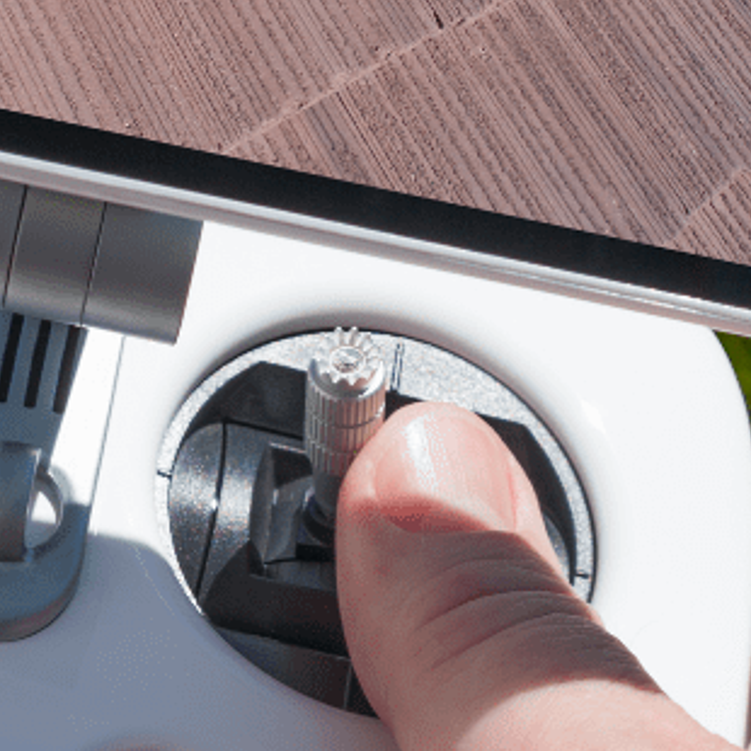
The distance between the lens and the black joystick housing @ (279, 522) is 23.7 cm.
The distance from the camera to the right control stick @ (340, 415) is 22.0 cm.
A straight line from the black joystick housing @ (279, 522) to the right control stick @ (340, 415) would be 2.2 cm long.
